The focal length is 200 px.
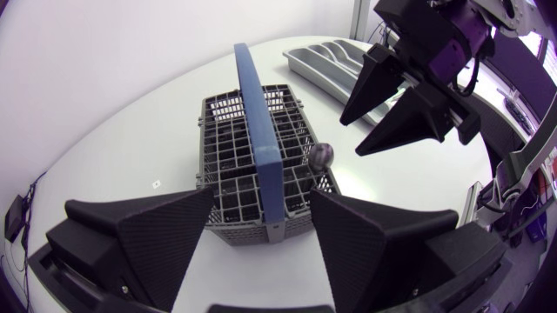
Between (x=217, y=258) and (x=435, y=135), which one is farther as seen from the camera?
(x=217, y=258)

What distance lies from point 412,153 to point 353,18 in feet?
2.37

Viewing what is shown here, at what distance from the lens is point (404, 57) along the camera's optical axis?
0.450 feet

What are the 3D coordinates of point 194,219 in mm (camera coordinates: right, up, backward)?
(-36, -37, -84)

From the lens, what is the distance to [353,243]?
0.05 metres

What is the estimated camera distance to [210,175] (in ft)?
0.72

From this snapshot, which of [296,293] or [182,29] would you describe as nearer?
[296,293]

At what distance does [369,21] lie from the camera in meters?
1.10

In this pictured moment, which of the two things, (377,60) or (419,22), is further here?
(377,60)

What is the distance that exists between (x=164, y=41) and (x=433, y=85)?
0.68 meters

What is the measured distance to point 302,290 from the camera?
22.1 cm

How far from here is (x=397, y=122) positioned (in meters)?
0.13

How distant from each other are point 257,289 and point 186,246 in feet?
0.74

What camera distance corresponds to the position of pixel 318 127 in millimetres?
423

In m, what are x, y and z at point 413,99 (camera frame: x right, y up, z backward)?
(0.107, 0.032, -0.116)

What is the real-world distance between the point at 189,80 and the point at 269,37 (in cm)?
41.7

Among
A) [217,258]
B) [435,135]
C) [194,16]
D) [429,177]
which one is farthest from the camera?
[194,16]

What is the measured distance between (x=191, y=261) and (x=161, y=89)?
53.2cm

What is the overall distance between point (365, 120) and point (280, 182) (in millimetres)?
369

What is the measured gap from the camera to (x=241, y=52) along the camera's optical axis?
8.14 inches

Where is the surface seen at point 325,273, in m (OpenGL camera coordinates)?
(0.082, -0.193, -0.235)

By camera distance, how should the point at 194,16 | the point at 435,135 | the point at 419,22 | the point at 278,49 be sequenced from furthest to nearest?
the point at 278,49 > the point at 194,16 > the point at 435,135 > the point at 419,22

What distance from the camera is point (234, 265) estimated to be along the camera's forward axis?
250mm
